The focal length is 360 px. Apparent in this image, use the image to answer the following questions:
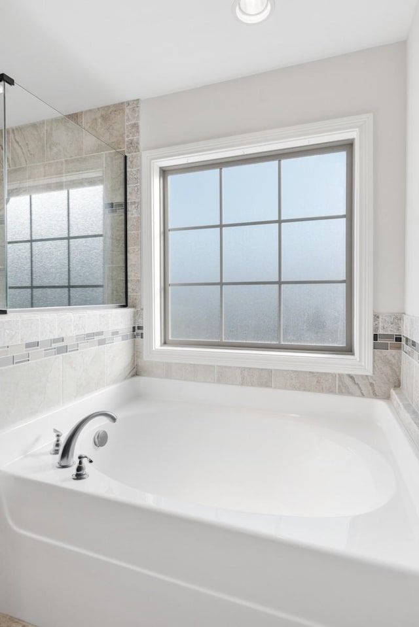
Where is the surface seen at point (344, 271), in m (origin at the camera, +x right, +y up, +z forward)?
(0.76, 0.24, 2.05)

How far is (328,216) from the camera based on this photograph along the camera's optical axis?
81.9 inches

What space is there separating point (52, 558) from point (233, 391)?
47.3 inches

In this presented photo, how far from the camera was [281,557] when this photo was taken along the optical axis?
2.95ft

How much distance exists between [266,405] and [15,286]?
1406 mm

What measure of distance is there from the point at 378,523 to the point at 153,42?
2.17 metres

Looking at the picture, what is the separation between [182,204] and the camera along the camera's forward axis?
242 cm

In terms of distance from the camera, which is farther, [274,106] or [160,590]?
[274,106]

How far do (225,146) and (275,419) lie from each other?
1543 millimetres

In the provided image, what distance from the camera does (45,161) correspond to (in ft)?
5.91

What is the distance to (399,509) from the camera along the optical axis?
1047 mm

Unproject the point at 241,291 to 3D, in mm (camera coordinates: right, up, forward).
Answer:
(198, 139, 2273)

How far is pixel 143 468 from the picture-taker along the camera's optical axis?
1834 millimetres

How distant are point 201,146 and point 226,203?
14.4 inches

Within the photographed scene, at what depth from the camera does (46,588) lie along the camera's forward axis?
116 centimetres

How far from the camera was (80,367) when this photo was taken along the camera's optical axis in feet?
6.09

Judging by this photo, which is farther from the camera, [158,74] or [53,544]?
[158,74]

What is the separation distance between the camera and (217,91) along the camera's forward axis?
2.12 m

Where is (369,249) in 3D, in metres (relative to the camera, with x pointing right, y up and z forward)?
(0.81, 0.32, 1.84)

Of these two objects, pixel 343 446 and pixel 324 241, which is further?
pixel 324 241

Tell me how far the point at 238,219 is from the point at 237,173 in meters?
0.28

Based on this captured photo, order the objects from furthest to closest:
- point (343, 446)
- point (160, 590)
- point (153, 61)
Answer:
point (153, 61) → point (343, 446) → point (160, 590)

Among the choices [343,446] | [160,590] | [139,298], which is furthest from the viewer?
[139,298]
